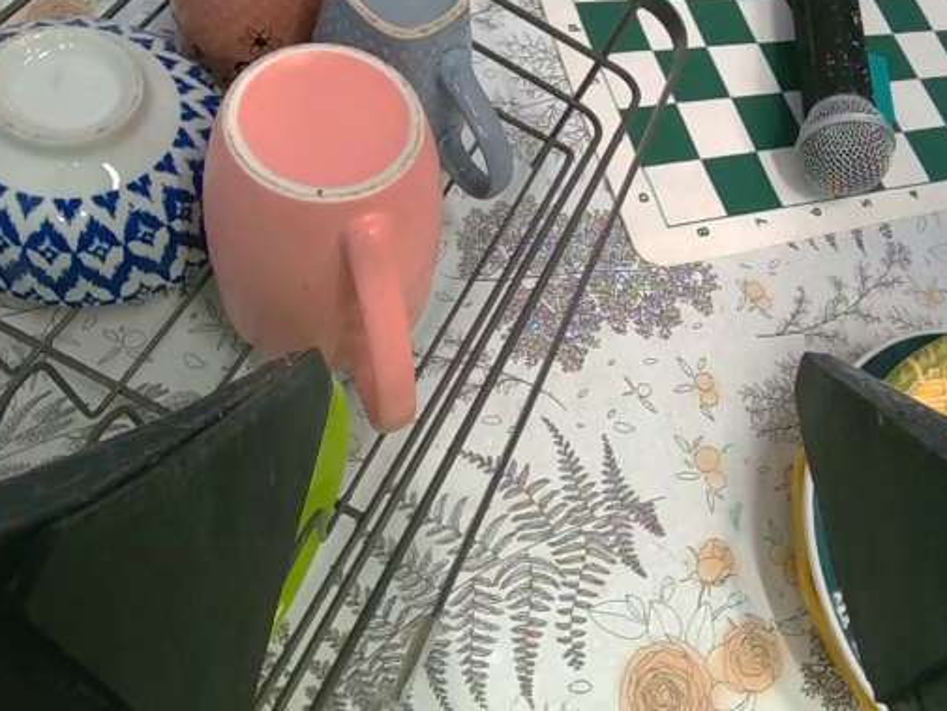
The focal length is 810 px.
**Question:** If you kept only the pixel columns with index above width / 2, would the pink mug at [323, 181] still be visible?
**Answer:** No.

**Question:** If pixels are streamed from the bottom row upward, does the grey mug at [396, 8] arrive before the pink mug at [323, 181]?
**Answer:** No.

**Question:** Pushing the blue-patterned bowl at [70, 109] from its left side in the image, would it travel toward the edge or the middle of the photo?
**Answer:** The middle.

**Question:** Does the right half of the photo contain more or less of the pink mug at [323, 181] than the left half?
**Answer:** Less.

